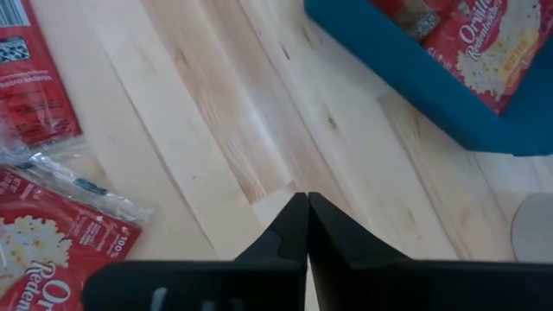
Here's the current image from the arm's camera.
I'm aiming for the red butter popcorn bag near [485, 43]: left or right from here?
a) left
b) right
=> b
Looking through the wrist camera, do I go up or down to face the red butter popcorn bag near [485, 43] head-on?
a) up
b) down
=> a
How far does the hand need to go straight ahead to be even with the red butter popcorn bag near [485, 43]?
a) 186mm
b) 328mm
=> a
